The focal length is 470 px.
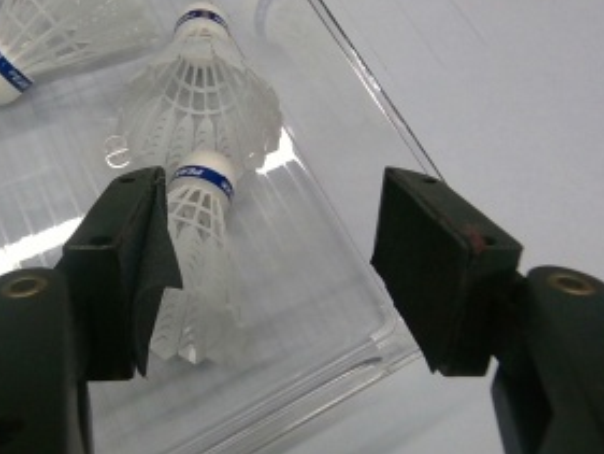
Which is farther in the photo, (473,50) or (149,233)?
(473,50)

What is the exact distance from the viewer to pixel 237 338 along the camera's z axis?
7.45 inches

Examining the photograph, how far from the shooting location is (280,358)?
0.191 metres

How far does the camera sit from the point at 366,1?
0.865 feet

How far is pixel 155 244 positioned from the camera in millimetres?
97

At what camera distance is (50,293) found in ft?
0.223

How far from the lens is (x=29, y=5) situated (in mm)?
173

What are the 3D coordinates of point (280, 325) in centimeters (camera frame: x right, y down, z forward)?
(-1.0, 4.2, 19.5)

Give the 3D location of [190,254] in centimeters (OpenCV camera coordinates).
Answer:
(-4.2, 1.0, 16.8)

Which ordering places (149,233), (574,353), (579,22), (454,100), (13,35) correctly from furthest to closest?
(579,22)
(454,100)
(13,35)
(149,233)
(574,353)

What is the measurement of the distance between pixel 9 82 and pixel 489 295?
0.196 meters

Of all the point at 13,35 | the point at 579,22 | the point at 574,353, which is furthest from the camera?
the point at 579,22

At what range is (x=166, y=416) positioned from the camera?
0.175 meters

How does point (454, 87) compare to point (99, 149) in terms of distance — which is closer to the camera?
point (99, 149)

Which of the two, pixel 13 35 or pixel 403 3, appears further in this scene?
pixel 403 3

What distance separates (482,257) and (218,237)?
109 millimetres

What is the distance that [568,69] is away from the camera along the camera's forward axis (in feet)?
0.900

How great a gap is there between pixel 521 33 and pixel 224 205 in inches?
8.22

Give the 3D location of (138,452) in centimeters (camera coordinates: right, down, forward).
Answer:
(-6.2, 8.6, 16.8)

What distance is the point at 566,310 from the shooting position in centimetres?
7.2

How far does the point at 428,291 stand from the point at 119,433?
0.138 meters

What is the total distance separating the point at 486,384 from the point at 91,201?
18.8cm

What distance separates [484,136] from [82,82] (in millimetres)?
201
